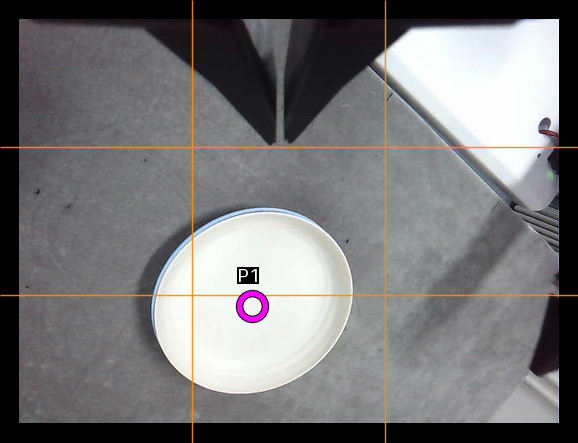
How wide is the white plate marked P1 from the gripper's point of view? 0.200 m
